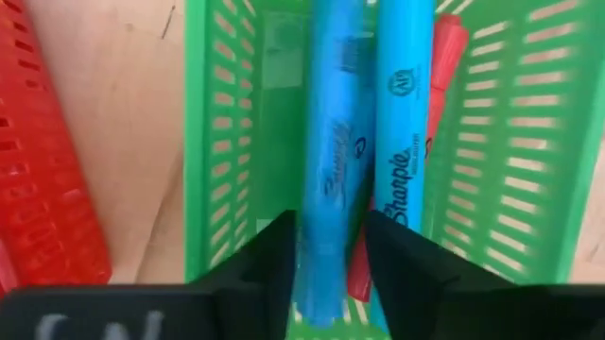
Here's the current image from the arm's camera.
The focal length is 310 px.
By how much, and which way, is the red marker at column 444, row 66 off to the side of the gripper, in centimetres? Reply in plain English. Answer: Should be 4.0 cm to the right.
Work out how far the gripper fingertips are from the light blue marker at column 331, row 161. Give it in centimetres. Reply in plain English. Answer: Roughly 2.5 cm.
What distance separates the red marker at column 444, row 66 from the camera, in centimetres? Reply in plain English. Answer: Roughly 10.9 cm from the viewpoint.
In the wrist-mounted camera's frame, is an up or a down shift needed to point at the red marker at column 444, row 66? Reply in plain English. Answer: Shift up.
